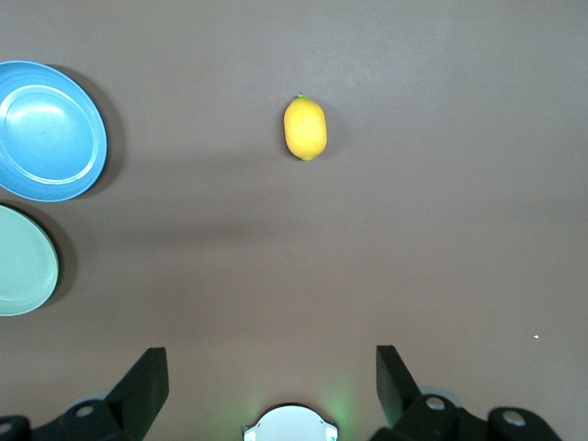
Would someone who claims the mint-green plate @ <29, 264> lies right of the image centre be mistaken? yes
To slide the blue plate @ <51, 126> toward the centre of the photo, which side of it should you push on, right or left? left
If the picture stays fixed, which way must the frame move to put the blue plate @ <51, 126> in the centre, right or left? left
